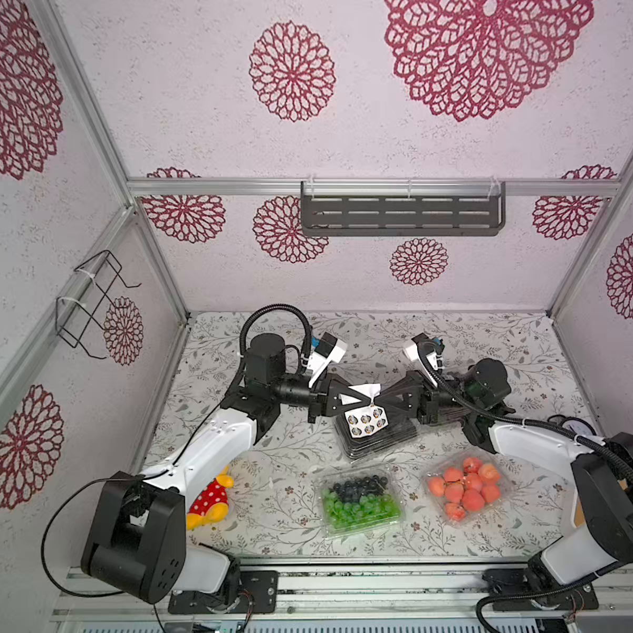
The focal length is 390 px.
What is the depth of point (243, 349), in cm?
62.6
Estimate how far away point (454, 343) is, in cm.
116.5
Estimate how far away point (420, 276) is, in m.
1.196
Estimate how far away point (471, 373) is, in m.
0.657
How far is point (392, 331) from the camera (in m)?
1.199
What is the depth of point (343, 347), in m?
0.647
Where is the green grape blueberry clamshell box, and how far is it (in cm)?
(356, 501), 82.4 cm
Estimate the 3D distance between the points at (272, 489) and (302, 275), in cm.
61.0
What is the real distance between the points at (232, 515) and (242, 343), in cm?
44.4
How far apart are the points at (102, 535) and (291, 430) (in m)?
0.560
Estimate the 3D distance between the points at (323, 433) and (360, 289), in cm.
48.0
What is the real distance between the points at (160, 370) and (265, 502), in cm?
55.5
